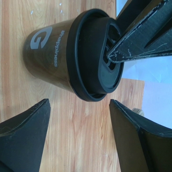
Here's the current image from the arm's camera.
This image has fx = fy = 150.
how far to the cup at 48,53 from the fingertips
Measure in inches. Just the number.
2.3
